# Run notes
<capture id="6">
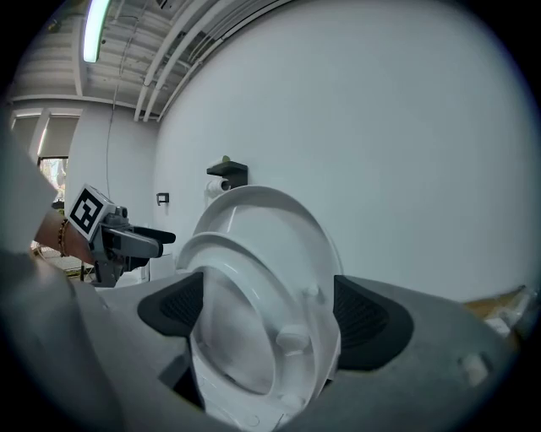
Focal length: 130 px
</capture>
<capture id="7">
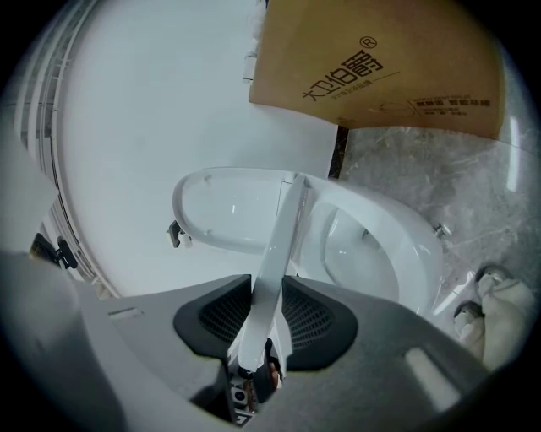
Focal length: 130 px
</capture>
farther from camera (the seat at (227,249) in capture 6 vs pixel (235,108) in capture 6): Pixel (235,108) in capture 6
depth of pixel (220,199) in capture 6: 26.8 cm
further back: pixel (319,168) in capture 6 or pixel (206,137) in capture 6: Pixel (206,137) in capture 6
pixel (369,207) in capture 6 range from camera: 28.0 cm
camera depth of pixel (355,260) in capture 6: 30.3 cm
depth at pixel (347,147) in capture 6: 29.7 cm
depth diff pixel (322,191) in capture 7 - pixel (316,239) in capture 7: -9.6 cm
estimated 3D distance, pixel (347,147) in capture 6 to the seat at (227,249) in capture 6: 38.4 cm
